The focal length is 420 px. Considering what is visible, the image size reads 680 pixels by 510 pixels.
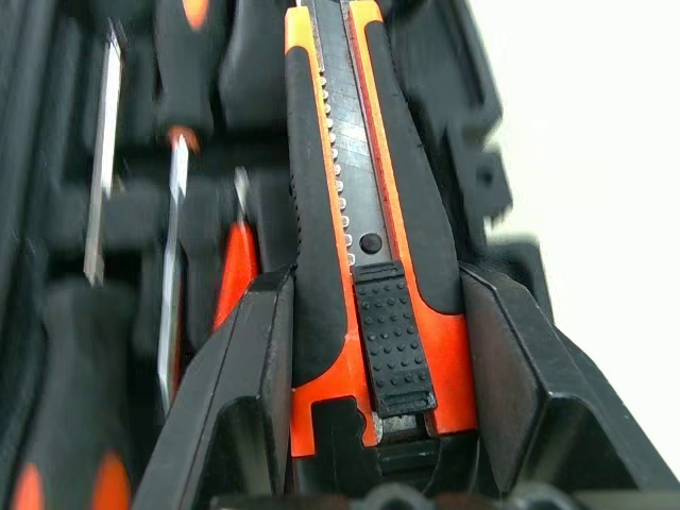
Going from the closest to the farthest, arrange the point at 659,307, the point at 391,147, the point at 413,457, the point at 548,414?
the point at 548,414 → the point at 413,457 → the point at 391,147 → the point at 659,307

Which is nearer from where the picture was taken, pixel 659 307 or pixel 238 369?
pixel 238 369

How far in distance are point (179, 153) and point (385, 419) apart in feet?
0.338

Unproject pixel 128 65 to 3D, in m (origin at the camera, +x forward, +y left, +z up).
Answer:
(0.150, 0.077, 0.069)

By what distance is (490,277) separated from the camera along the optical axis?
8.9 cm

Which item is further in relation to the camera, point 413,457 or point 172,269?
point 172,269

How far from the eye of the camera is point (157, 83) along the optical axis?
0.147 metres

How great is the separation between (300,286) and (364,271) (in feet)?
0.050

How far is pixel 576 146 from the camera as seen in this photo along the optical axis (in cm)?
15.5

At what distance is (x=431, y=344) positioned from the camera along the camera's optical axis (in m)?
0.089

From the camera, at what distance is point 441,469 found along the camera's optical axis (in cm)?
8.1

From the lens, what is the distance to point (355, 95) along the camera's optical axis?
4.93 inches

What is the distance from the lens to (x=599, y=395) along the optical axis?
6.0cm

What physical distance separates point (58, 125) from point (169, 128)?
0.124 ft

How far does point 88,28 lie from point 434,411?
0.178 m

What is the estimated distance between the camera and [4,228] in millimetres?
120

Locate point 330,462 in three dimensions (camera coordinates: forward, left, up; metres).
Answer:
(0.082, 0.002, -0.041)
